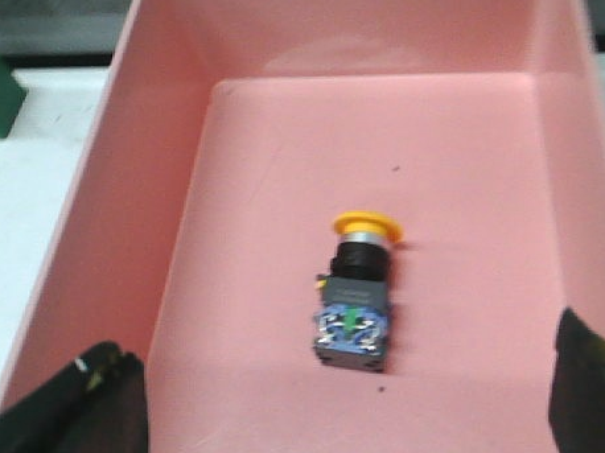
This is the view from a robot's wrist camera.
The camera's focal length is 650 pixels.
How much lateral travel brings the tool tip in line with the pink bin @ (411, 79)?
5 cm right
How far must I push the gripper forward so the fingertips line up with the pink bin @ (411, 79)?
about 33 cm
